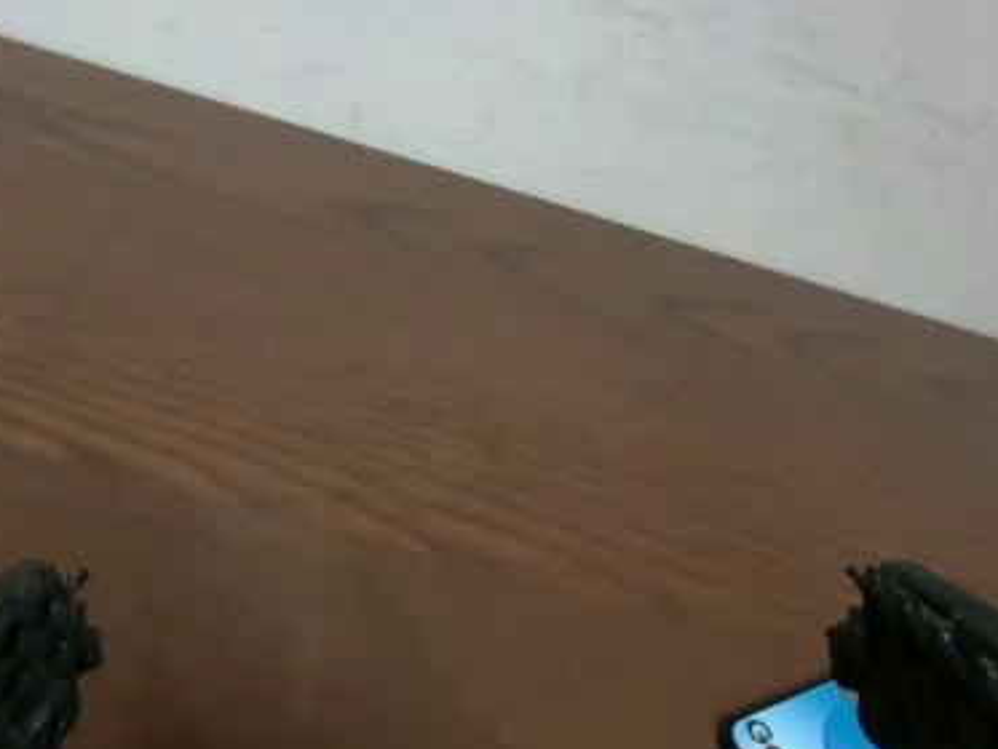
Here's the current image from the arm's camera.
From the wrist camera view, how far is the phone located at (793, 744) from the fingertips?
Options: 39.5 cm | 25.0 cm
25.0 cm
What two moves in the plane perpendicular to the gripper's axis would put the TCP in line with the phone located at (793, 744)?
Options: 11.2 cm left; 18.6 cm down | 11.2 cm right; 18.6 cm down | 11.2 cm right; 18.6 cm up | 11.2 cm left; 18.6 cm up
11.2 cm right; 18.6 cm down
